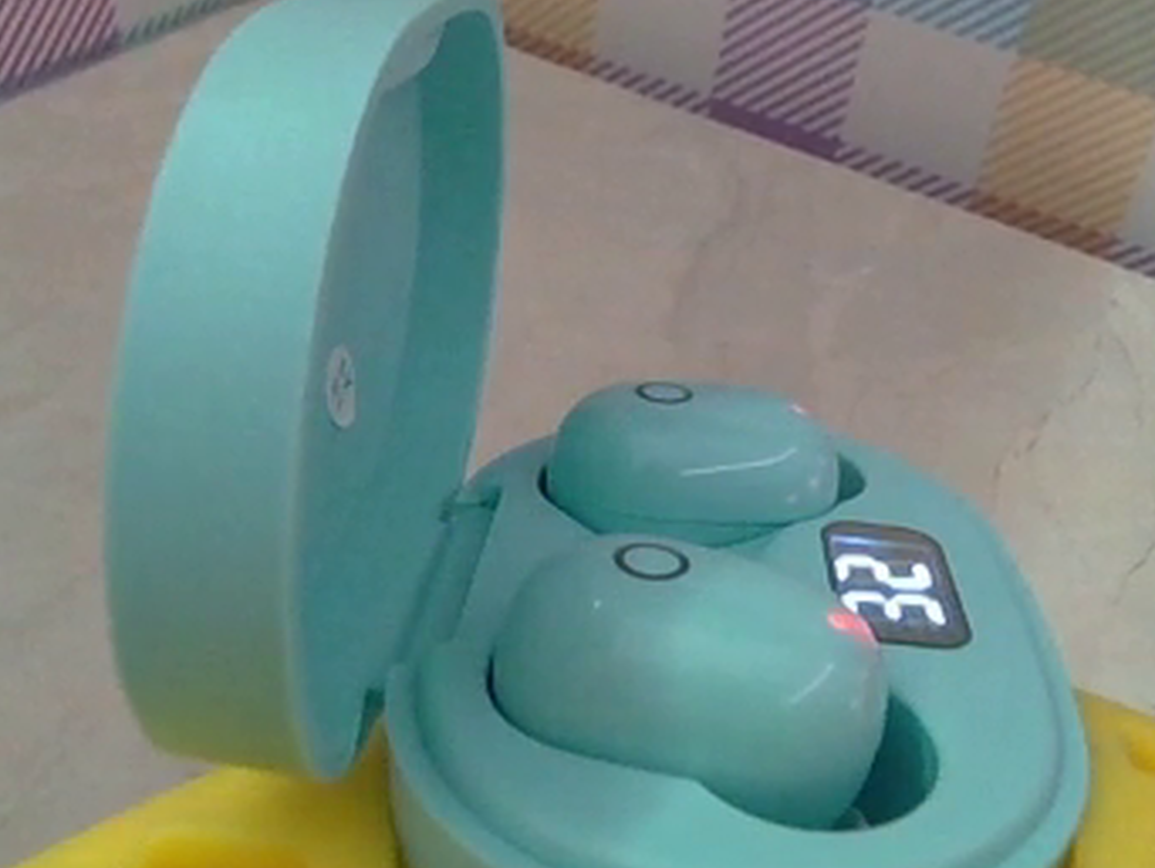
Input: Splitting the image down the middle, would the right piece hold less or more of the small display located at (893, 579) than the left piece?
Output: More.
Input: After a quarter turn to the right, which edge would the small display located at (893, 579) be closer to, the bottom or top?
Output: Bottom.
